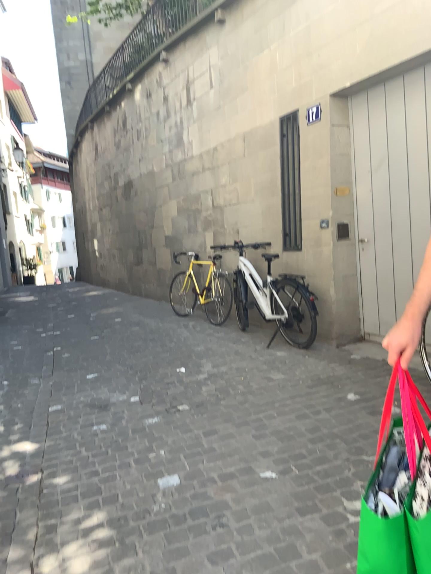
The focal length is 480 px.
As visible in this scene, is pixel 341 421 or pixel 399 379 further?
pixel 341 421

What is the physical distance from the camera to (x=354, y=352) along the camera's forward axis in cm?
448

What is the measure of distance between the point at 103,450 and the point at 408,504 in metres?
2.10

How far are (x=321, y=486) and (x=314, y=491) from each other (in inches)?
1.9

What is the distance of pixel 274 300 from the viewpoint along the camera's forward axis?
4.93 metres

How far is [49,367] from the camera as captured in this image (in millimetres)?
4910

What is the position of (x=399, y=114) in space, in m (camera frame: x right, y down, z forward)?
(1.54, -1.44, 4.03)

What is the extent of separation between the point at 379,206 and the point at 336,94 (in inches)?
44.5

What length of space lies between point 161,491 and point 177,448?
461 mm

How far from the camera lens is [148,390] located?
3963 mm

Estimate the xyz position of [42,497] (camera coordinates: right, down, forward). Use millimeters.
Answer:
(-893, 1094, 2467)

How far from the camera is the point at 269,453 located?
2664mm

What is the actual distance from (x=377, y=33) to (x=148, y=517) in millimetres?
3908

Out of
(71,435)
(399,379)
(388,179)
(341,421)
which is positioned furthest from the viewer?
(388,179)

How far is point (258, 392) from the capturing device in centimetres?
364

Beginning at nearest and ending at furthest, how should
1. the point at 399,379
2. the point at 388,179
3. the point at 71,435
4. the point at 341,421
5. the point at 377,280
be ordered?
1. the point at 399,379
2. the point at 341,421
3. the point at 71,435
4. the point at 388,179
5. the point at 377,280

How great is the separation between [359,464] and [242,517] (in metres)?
0.70

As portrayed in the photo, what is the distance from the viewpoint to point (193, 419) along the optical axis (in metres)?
3.26

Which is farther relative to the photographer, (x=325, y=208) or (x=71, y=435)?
(x=325, y=208)

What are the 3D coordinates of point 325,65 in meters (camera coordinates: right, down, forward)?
(1.03, -2.08, 4.52)

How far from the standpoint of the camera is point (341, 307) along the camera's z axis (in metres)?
4.71

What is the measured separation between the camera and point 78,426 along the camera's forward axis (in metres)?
3.36
